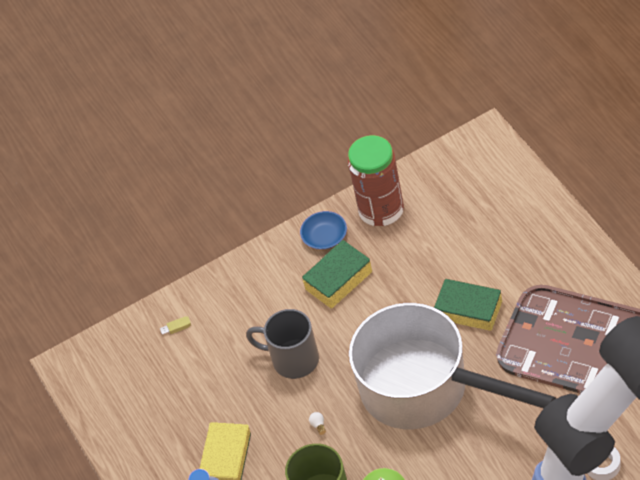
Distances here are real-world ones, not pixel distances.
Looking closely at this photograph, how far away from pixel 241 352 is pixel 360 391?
23.3 centimetres

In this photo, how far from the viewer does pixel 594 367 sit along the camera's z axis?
3.092m

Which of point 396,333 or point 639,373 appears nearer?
point 639,373

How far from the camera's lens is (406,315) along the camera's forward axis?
3121 millimetres

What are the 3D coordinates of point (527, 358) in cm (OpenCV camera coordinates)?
(31.9, 18.2, 311.9)

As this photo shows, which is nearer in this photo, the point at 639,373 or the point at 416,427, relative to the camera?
the point at 639,373

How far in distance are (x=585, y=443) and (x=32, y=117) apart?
223.4cm

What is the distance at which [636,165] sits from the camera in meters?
4.138

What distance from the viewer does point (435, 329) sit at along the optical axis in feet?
10.263

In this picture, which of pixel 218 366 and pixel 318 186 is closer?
pixel 218 366

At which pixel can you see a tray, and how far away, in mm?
(558, 336), 3135 mm

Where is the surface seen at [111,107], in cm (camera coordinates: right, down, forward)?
(-45.7, -29.1, 444.6)

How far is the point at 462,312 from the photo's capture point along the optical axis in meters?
3.154

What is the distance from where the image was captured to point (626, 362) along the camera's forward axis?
2455mm

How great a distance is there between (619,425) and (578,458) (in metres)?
0.515

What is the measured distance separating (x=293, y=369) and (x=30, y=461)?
961 mm

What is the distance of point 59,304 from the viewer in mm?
4139

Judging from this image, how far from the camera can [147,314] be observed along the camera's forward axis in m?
3.280
